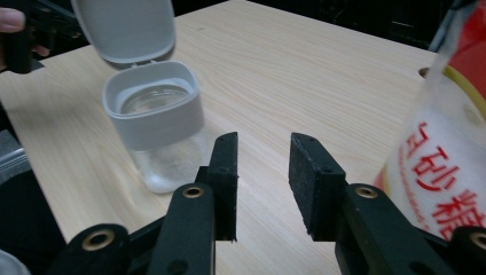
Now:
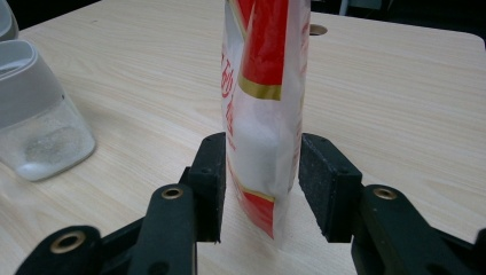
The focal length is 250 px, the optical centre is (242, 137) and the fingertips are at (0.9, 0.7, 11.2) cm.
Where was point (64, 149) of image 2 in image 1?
[188, 169]
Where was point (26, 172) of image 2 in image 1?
[152, 184]
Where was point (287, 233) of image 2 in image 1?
out of view
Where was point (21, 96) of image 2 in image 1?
[178, 124]
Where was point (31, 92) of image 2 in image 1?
[186, 120]
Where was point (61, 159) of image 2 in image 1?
[181, 178]
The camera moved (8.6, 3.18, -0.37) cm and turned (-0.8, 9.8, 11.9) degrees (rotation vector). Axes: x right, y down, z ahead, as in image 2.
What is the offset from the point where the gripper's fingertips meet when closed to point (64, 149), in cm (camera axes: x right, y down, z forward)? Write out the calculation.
In image 1: (188, 169)
Lens distortion: small
Without the rotation = (188, 169) rotated by (0.8, -9.8, -11.9) degrees = (150, 183)
Parallax in x = 150 - 64 = 86 px
Pixels from centre = 150 - 242 = -92 px
Depth = (focal length · move right - pixels from centre · move ahead) / parallax = (250 · 8.6 - (-92) · (-0.37)) / 86 = (2150 - 34.04) / 86 = 2115.96 / 86 = 24.6 cm
Right of the camera ≈ -17.7 cm
Down from the camera ≈ 1.2 cm
From the fingertips = (right, down, depth) - fingertips = (-17.7, 1.2, 24.6) - (0.9, 0.7, 11.2) = (-18.6, 0.5, 13.4) cm
Is that point where the fingertips would close? no
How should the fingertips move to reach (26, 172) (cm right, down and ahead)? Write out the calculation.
In image 1: (152, 184)
Lens distortion: small
Without the rotation = (152, 184) rotated by (0.8, -9.8, -11.9) degrees = (113, 207)
Parallax in x = 113 - 26 = 87 px
Pixels from centre = 113 - 242 = -129 px
Depth = (focal length · move right - pixels from centre · move ahead) / parallax = (250 · 8.6 - (-129) · (-0.37)) / 87 = (2150 - 47.73) / 87 = 2102.27 / 87 = 24.2 cm
Right of the camera ≈ -21.1 cm
Down from the camera ≈ 3.4 cm
From the fingertips = (right, down, depth) - fingertips = (-21.1, 3.4, 24.2) - (0.9, 0.7, 11.2) = (-22.0, 2.7, 13.0) cm
Is that point where the fingertips would close? no
